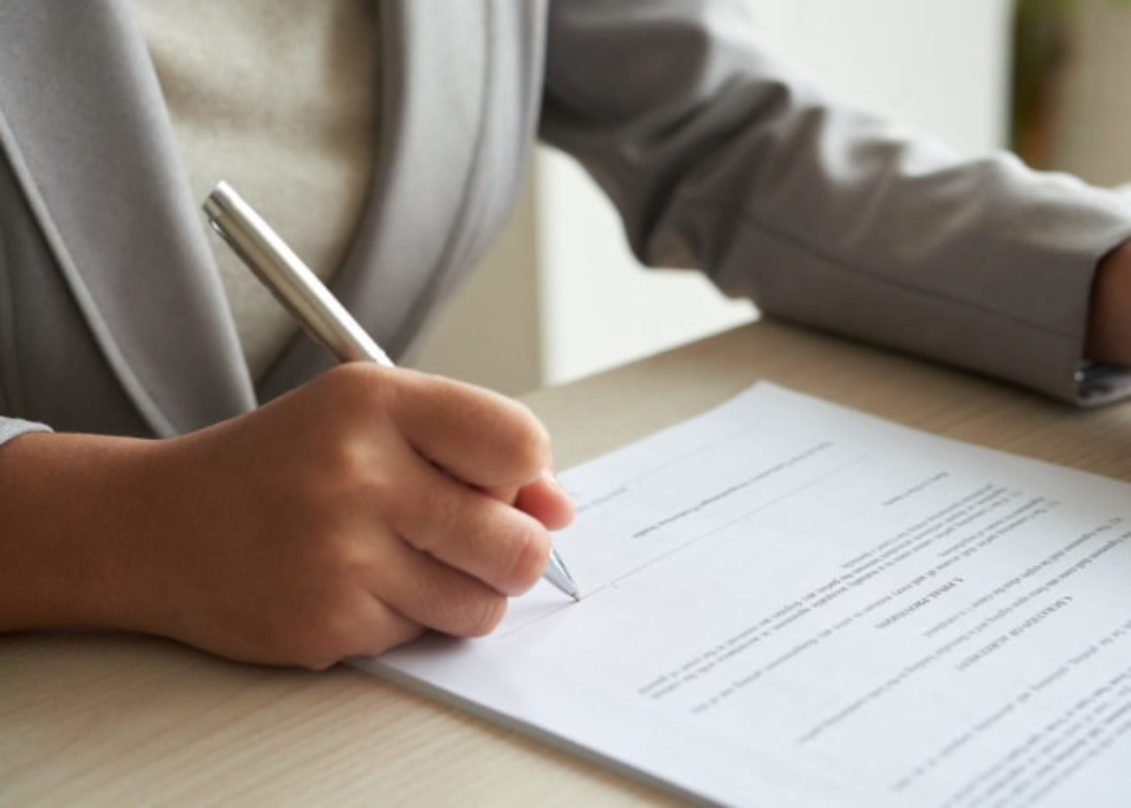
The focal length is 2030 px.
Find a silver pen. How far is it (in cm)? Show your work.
Location: (311, 303)
Edges: (210, 196), (579, 597)
Span in the image = √((579 - 210)² + (597 - 196)²) = 545 px
Actual span ≈ 13.0 cm
Distance = focal length × actual span / span in the image = 2030 × 13.0 / 545 = 48.4 cm
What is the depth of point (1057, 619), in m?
0.47
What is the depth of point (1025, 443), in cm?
57.6
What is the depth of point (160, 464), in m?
0.47
